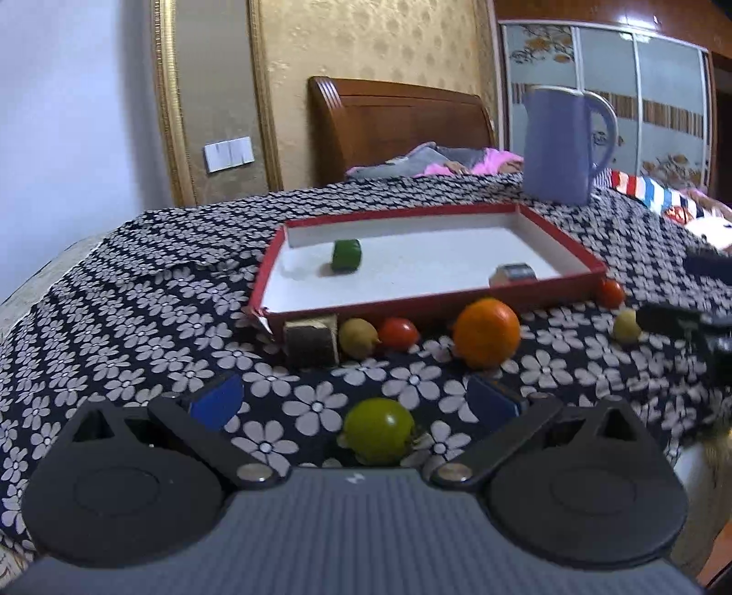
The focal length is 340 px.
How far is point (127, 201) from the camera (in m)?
0.839
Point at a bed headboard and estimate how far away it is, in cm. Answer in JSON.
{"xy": [362, 122], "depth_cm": 133.1}
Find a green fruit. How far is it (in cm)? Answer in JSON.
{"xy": [377, 428], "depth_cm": 14.8}
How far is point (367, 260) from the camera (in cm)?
37.0
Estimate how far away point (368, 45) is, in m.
1.356
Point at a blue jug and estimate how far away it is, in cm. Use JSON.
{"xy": [560, 172], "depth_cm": 53.0}
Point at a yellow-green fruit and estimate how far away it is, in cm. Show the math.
Position in the image: (357, 335)
Endpoints: (340, 327), (374, 348)
Size in pixels = √((374 - 340)² + (348 - 327)²) = 40 px
Actual size ≈ 2.8 cm
Distance = focal length × actual size / size in pixels = 340 × 2.8 / 40 = 23.8 cm
